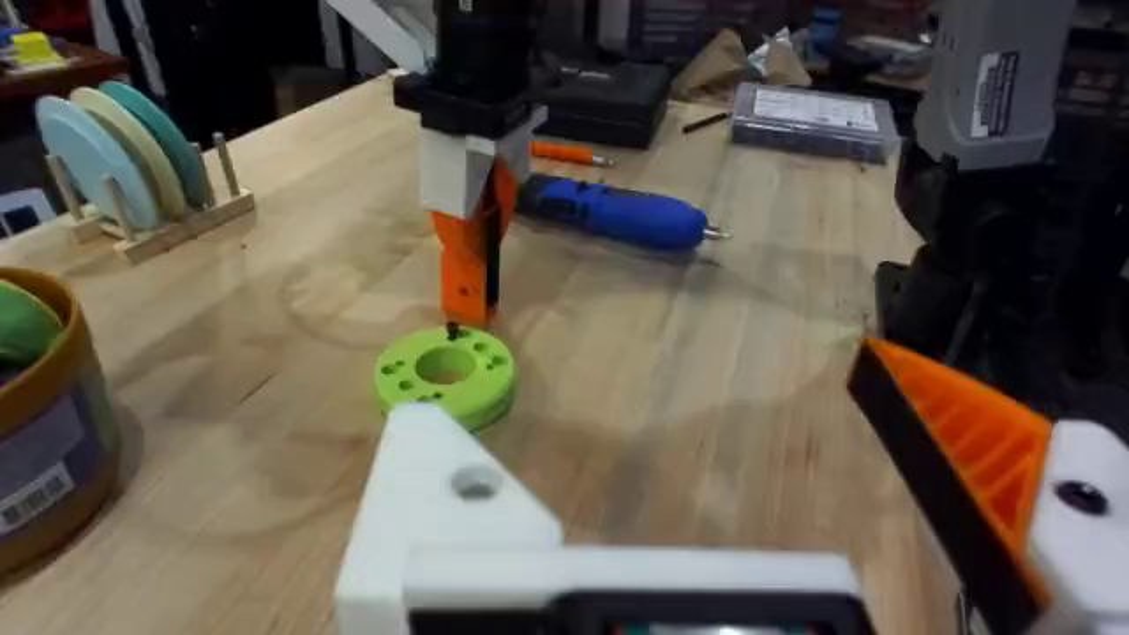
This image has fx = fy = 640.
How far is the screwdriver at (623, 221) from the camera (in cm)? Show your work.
Actual size ≈ 4.5 cm
Edge pixels: (620, 240), (630, 190)
Size in pixels = sqrt((630 - 620)^2 + (240 - 190)^2) = 51 px
Distance = focal length * actual size / size in pixels = 640 * 4.5 / 51 = 56.5 cm
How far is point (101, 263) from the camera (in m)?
0.511
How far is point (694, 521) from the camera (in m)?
0.342
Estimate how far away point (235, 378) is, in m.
0.413
